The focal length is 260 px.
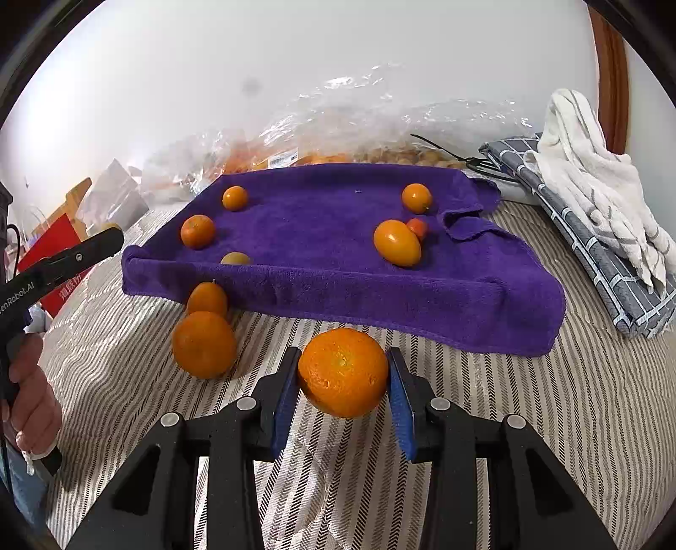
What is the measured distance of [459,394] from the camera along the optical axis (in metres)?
0.126

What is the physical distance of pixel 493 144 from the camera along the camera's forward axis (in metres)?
0.277

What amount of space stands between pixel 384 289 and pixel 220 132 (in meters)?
0.461

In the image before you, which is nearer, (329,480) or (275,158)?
(329,480)

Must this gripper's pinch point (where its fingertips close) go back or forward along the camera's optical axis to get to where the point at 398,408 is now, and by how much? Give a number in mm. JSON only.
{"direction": "back", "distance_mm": 42}

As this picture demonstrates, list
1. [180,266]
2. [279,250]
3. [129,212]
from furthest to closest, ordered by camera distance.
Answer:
[129,212]
[279,250]
[180,266]

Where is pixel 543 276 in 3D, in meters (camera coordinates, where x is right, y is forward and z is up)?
(0.126, 0.128, 0.007)

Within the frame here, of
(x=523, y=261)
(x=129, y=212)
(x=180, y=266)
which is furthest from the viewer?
(x=129, y=212)

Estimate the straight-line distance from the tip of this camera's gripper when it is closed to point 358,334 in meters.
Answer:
0.026

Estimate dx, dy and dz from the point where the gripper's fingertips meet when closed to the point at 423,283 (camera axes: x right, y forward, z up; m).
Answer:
(0.043, 0.010, 0.039)

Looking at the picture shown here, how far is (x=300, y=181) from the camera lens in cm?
31.8

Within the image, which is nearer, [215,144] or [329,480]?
[329,480]

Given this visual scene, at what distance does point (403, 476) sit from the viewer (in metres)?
0.099

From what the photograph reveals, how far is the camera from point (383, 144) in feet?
1.108

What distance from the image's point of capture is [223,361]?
13.8 centimetres

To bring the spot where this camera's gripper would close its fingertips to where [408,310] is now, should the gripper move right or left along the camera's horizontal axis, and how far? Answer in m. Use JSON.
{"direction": "right", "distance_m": 0.038}

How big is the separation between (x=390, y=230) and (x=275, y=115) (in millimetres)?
379

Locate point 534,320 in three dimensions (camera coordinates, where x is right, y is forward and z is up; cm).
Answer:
(11.5, 12.5, -2.0)

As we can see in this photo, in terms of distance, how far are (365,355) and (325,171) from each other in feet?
0.889

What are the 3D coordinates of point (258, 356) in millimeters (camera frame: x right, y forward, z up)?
(-55, 159, -45)

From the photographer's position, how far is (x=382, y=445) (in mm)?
112

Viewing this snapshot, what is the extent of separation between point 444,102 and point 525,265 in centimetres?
26.6

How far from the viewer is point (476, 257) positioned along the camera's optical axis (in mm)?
165

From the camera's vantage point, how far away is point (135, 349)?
16.8 cm

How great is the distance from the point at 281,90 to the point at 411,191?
0.347m

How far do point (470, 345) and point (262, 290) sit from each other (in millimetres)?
138

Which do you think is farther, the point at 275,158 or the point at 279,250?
the point at 275,158
